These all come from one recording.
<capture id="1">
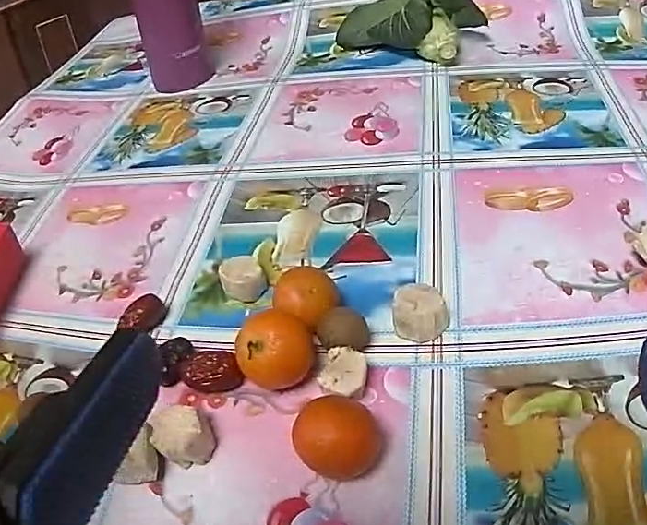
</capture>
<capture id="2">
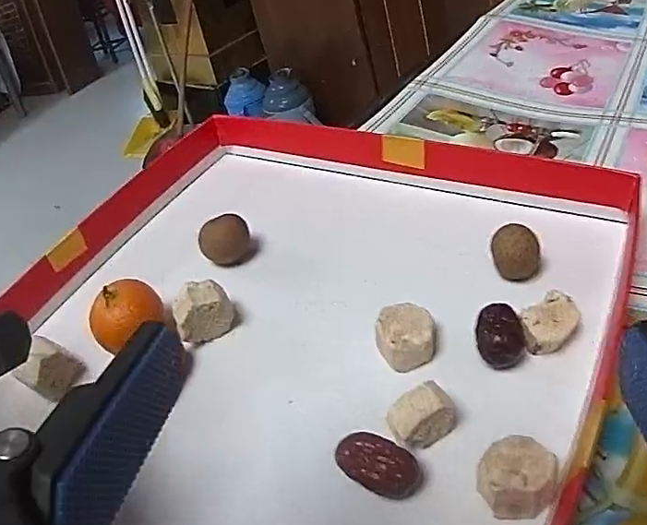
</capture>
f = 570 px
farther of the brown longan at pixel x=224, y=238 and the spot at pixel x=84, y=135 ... spot at pixel x=84, y=135
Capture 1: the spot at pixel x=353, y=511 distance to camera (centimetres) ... 20.4
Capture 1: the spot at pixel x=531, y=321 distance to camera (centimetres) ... 25.6
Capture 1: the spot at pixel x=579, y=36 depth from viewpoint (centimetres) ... 48.1
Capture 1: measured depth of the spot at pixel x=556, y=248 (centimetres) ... 28.7
